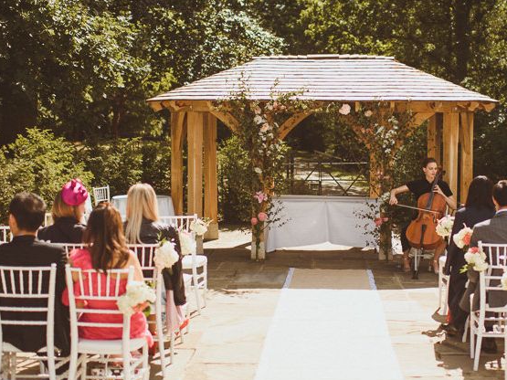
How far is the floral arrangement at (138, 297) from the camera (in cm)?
587.9
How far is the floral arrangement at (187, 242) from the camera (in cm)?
849.2
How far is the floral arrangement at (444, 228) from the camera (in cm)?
977.3
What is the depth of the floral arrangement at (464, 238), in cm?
827.3
